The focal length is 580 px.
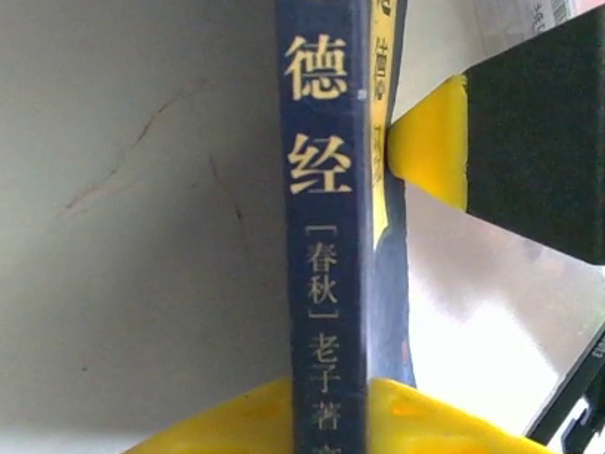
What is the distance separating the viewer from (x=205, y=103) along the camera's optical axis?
13.9 cm

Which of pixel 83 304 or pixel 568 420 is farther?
pixel 568 420

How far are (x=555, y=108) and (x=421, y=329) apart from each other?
0.114 metres

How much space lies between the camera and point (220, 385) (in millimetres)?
160

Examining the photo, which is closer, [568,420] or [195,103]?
[195,103]

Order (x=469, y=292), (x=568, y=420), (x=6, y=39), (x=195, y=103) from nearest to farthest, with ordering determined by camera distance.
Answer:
(x=6, y=39)
(x=195, y=103)
(x=469, y=292)
(x=568, y=420)

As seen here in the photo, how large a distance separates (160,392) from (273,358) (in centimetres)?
3.6

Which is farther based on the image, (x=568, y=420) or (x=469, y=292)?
(x=568, y=420)

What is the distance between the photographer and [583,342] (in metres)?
0.332

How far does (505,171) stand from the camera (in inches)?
5.25

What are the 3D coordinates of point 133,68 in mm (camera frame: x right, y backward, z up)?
(-37, -126, 35)

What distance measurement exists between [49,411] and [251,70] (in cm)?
9.2

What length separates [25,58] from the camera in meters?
0.112

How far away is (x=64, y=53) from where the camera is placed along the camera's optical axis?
0.116 metres

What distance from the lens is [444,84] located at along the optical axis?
142 millimetres

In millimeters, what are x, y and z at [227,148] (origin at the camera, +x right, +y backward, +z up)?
(-19, -146, 20)

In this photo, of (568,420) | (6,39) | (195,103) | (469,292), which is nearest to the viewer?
(6,39)

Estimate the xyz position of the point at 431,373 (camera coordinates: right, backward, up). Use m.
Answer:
(0.051, -0.229, -0.057)

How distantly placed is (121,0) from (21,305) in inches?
2.63

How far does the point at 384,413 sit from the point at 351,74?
4.8 cm

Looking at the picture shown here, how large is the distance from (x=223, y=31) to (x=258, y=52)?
0.012 meters

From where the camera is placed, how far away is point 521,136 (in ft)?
0.427

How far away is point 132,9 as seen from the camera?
123mm
